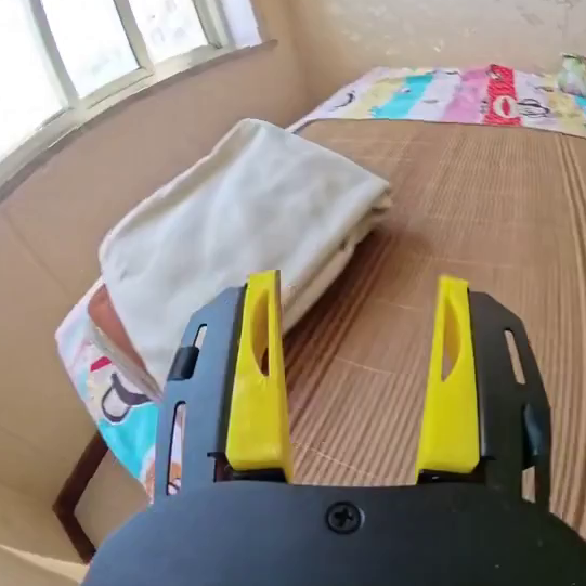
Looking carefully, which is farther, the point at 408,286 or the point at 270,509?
the point at 408,286

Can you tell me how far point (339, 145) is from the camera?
72.7 centimetres

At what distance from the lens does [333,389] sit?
1.054 feet

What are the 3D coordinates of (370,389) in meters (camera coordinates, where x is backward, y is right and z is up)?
(-0.305, 0.079, -0.102)

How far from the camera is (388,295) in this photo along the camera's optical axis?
1.237 ft

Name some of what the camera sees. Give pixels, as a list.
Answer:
- white pants (241, 232)
- window (18, 31)

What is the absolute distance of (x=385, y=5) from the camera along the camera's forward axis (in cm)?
97.3

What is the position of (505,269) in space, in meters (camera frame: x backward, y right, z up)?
(-0.332, 0.272, 0.030)

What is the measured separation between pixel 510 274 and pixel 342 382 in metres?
0.253

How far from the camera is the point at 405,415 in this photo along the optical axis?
0.273 meters

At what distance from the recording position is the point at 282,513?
0.162ft

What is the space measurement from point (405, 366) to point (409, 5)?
1.518m

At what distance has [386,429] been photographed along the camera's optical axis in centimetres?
27.2

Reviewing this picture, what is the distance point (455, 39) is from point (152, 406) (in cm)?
160.3

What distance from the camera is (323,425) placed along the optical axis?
299 mm

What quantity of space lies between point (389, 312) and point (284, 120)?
4.764 feet

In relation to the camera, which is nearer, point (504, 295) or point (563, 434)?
point (563, 434)

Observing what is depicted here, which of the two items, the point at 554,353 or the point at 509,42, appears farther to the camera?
the point at 509,42
